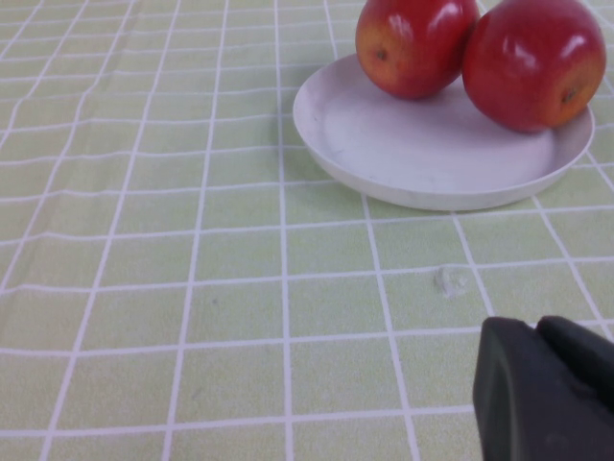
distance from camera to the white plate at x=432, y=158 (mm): 363
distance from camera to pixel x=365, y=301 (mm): 281
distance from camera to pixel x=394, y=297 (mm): 282
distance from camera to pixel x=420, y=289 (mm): 285
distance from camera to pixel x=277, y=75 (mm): 461
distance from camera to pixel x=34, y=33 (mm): 544
